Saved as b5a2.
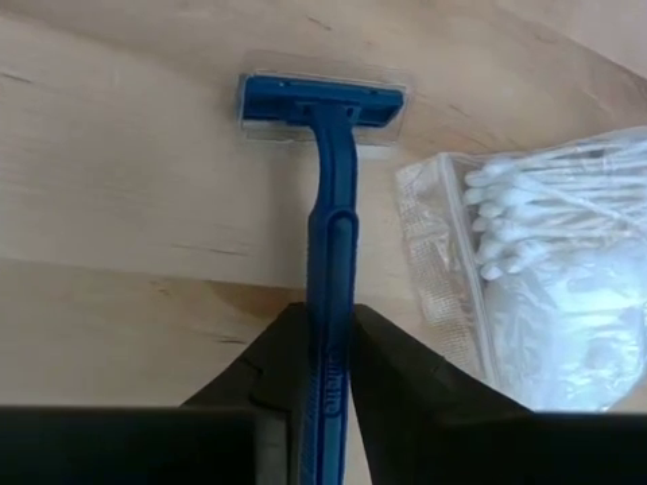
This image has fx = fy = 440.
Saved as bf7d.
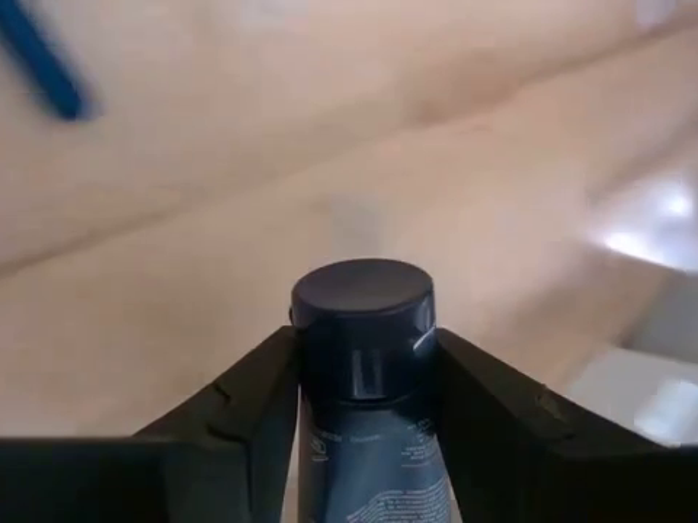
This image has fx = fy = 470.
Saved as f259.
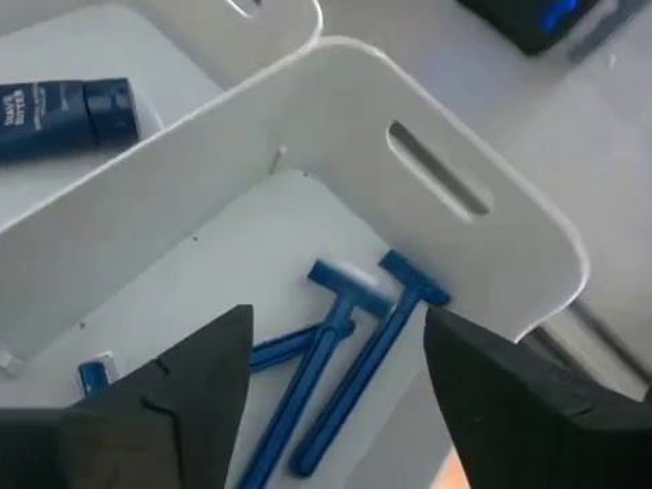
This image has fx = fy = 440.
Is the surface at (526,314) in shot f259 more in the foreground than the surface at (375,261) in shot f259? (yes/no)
Yes
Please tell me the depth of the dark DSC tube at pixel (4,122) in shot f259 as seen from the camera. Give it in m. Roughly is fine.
0.18 metres
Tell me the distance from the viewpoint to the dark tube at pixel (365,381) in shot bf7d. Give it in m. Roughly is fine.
0.09 metres
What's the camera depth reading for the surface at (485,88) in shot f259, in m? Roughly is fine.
1.77 metres
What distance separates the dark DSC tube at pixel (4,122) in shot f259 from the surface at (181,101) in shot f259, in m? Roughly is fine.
0.08 metres
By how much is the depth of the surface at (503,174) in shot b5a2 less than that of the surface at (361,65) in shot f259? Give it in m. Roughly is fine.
0.06 metres
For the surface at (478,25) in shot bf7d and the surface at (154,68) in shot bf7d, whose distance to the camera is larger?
The surface at (478,25) in shot bf7d
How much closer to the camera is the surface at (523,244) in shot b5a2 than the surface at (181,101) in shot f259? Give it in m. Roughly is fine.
0.10 metres
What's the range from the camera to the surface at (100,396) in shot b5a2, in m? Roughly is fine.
0.09 metres
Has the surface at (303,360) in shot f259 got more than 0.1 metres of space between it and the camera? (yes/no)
Yes
